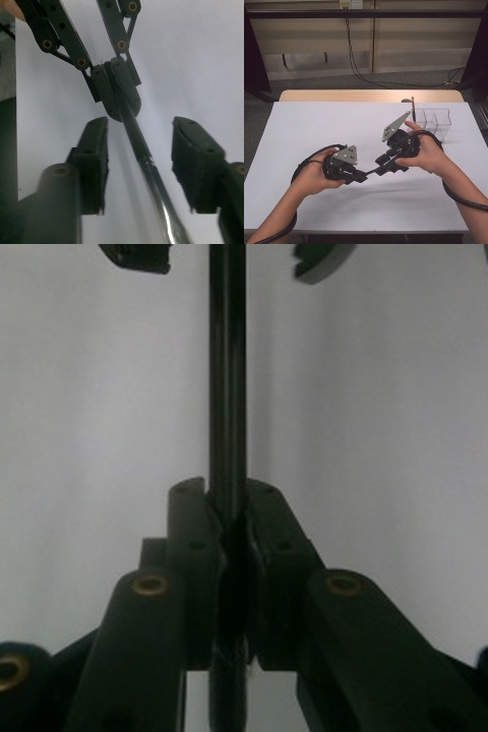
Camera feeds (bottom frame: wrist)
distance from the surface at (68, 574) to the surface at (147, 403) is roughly 79 millimeters
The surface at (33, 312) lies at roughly 198 millimeters from the camera.
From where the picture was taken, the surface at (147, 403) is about 185 millimeters away.
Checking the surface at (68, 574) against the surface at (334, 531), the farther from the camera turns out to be the surface at (334, 531).
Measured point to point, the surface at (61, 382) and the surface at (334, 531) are 129 millimeters apart.
